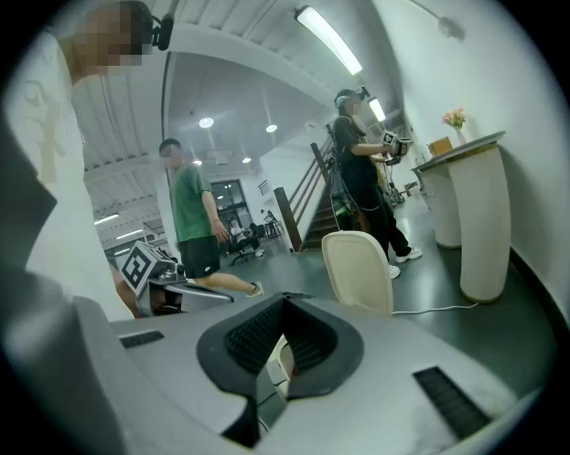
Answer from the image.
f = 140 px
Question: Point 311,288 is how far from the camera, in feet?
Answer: about 4.4 ft

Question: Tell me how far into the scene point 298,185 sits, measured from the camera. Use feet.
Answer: about 10.6 ft

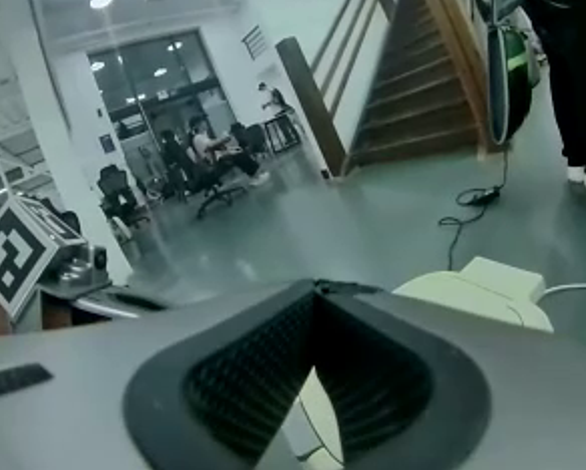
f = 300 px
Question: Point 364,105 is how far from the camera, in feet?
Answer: about 9.5 ft

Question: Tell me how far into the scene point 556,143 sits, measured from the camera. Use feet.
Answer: about 4.1 ft

